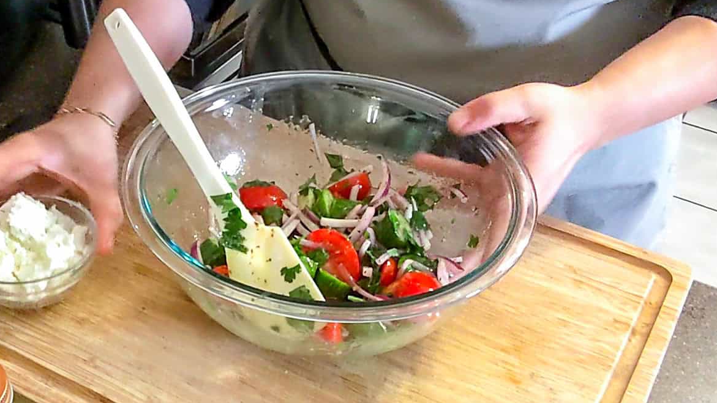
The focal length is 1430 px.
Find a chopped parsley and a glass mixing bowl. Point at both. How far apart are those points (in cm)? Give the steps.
Chopped parsley: at (230, 223), depth ~ 90.8 cm
Glass mixing bowl: at (291, 158), depth ~ 102.0 cm
Gap across the image ~ 5.7 cm
Depth gap = 102.0 - 90.8 = 11.2 cm
Straight-line distance = sqrt(gap across the image**2 + depth gap**2) = sqrt(5.7**2 + 11.2**2) = 12.6 cm
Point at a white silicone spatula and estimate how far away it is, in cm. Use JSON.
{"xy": [207, 171], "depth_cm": 92.0}
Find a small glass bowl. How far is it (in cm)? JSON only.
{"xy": [28, 287], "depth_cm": 88.4}
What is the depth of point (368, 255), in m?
0.916
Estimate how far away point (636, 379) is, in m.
0.886
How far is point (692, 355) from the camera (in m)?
0.953
